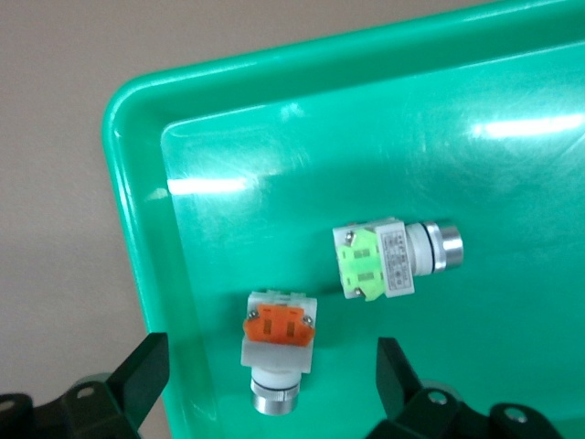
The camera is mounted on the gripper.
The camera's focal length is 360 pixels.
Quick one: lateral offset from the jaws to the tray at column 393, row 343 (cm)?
The left/right gap between the gripper fingers and the tray at column 393, row 343 measures 5.0 centimetres to the right.
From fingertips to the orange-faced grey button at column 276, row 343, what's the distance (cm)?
The orange-faced grey button at column 276, row 343 sits 1.7 centimetres from the gripper's fingertips.
